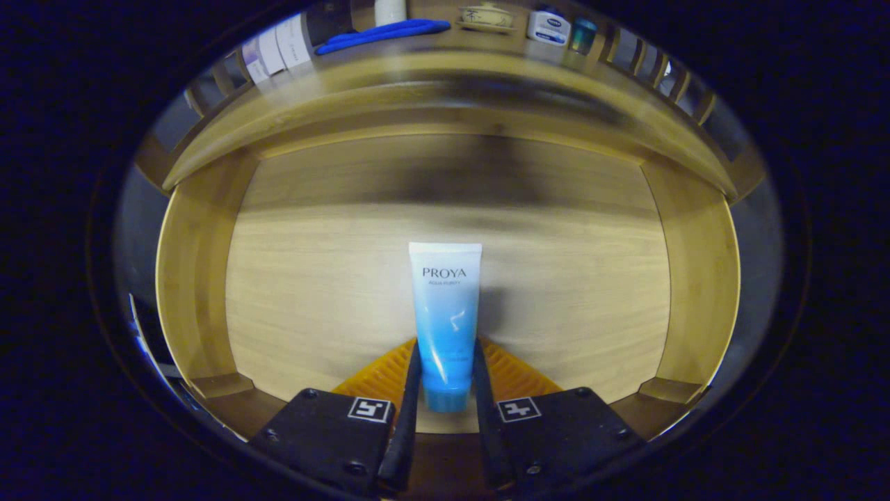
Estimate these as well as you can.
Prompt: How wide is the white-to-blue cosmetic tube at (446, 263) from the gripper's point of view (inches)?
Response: Approx. 1.2 inches

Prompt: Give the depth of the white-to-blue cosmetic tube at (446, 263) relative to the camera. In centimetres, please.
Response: Approx. 10.6 centimetres

